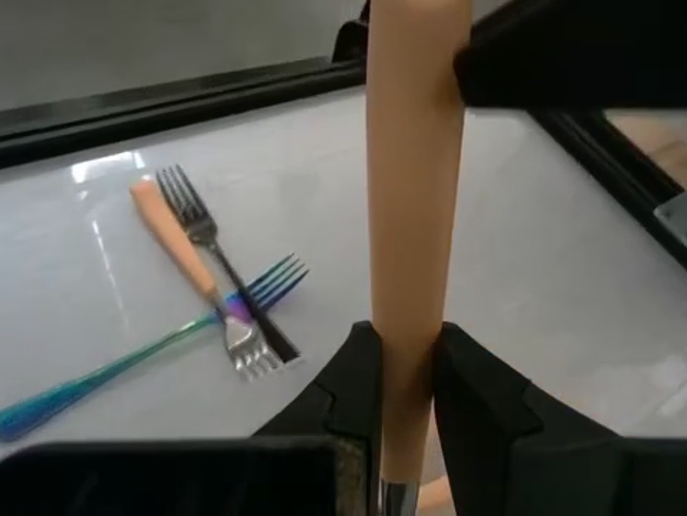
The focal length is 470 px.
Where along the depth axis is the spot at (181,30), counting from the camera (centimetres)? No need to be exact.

192

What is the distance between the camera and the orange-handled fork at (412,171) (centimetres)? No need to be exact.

9

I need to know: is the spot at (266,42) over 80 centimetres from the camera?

Yes

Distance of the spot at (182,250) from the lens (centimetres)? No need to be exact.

34

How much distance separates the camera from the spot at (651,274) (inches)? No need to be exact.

17

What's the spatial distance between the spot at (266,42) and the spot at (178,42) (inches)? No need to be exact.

14

